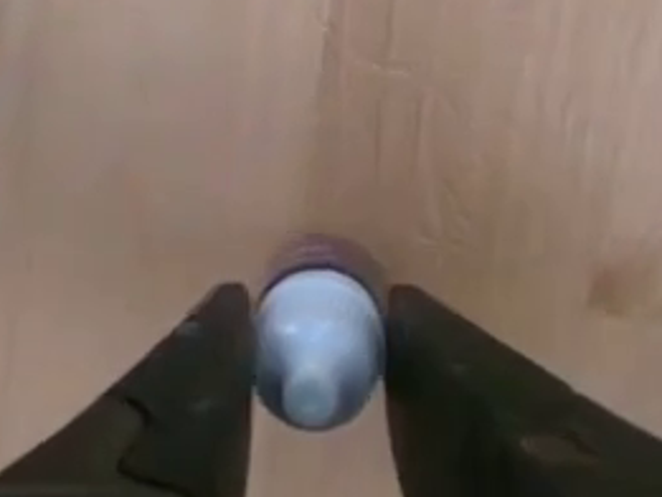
> The point at [257, 270] or the purple bottle at [318, 348]: which one is farther away from the camera?
A) the point at [257, 270]
B) the purple bottle at [318, 348]
A
> How far does the camera sit from the point at [292, 437]?
A) 72 mm
B) 18 mm
C) 142 mm
D) 36 mm
C
> Farther one, the point at [282, 381] or the point at [366, 247]?
A) the point at [366, 247]
B) the point at [282, 381]
A
> Find the distance between the point at [556, 201] and the camera.
A) 189 mm
B) 65 mm
C) 92 mm
D) 132 mm
D
> Quick one: depth of the point at [607, 44]?
A) 83 mm
B) 127 mm
C) 35 mm
D) 54 mm
B
> Check whether the distance from the camera to the point at [110, 346] exceeds 90 mm.
A) No
B) Yes
B
> Calculate the distance from the point at [607, 44] to the purple bottle at [318, 348].
A) 101 mm
B) 67 mm
B
